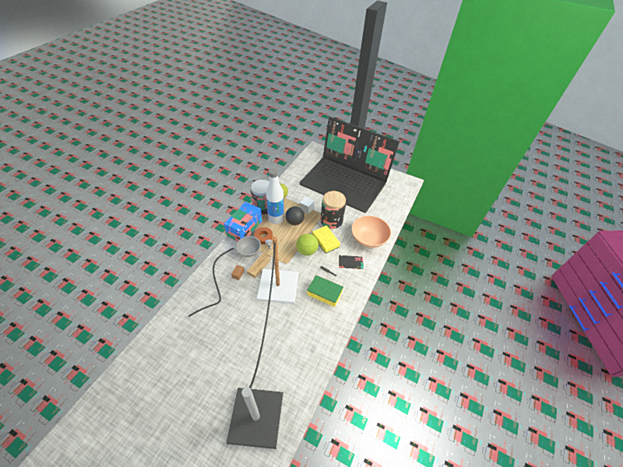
**Question:** Report the depth value at the sponge @ <326, 239>. Give it in m.
**Answer:** Roughly 1.21 meters.

**Question:** Which is the closer of the two, the bowl @ <371, 231> or the spot at <370, 302>?
**Answer:** Looks like the bowl @ <371, 231>.

**Question:** what depth is the jar @ <332, 209> at
Give it in m.
**Answer:** 1.19 meters from the camera.

**Question:** Estimate the distance from the camera to the spot at <391, 286>. Give it in m.
**Answer:** Depth: 2.18 meters.

**Question:** how far away is the spot at <187, 259> from the camera in this shot
Give it in m.
**Answer:** Approximately 2.25 meters.

**Question:** please estimate depth for the spot at <336, 448>
Give it in m.
**Answer:** That's 1.61 meters.

**Question:** Which is nearer to the camera, would you say: the spot at <297, 242> or the spot at <516, 110>?
**Answer:** Going with the spot at <297, 242>.

**Question:** Is the spot at <325, 254> in excess of 0.9 meters from the lens? Write 1 for yes and 0 for no.
**Answer:** 1

